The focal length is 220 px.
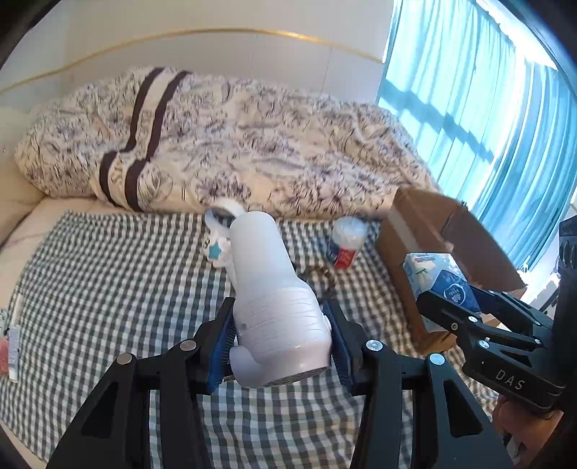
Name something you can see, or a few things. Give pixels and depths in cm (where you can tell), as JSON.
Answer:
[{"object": "box", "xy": [426, 224], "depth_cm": 29.0}, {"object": "tissue pack", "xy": [438, 280], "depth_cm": 14.2}, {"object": "bead bracelet", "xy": [323, 274]}]

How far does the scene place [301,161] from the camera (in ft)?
1.73

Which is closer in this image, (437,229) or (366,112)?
(437,229)

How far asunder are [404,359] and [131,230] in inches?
19.33

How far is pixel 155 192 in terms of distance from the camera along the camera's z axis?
1.348 feet

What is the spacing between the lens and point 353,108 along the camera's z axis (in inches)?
26.24

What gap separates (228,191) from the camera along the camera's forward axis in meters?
0.45

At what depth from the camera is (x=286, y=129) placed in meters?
0.61

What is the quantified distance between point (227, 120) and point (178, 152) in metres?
0.20

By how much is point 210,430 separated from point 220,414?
0.02 metres

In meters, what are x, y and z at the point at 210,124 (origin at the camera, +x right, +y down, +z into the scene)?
(-0.216, -0.381, 0.589)

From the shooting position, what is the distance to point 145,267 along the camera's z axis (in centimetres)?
34.3

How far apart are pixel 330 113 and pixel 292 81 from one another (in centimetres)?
52.6

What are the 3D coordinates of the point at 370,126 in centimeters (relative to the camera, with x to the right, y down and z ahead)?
(29.8, -39.6, 61.0)

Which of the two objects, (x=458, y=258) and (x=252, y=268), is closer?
(x=252, y=268)

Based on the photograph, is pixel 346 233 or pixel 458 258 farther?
pixel 458 258

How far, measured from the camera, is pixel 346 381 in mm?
69

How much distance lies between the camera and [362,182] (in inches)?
20.33
